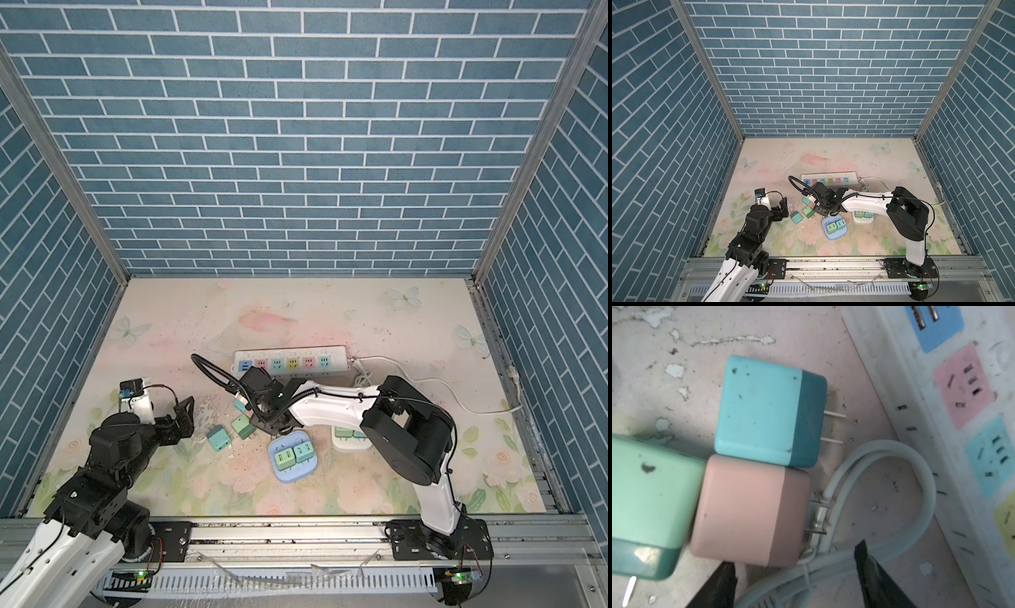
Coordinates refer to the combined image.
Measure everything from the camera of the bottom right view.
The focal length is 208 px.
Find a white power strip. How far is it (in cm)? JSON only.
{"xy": [974, 448], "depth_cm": 11.6}
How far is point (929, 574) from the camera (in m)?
0.146
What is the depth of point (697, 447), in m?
0.105
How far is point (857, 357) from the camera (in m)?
0.129
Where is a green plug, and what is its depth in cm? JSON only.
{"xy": [628, 499], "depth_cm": 7.6}
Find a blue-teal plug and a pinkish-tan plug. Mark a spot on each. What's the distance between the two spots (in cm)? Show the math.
Blue-teal plug: pixel (770, 409), depth ≈ 9.0 cm
Pinkish-tan plug: pixel (750, 509), depth ≈ 8.8 cm
Gap across the image ≈ 4.1 cm
Depth gap = 9.0 - 8.8 = 0.2 cm
Distance = √(gap across the image² + depth gap²) = √(4.1² + 0.2²) = 4.1 cm
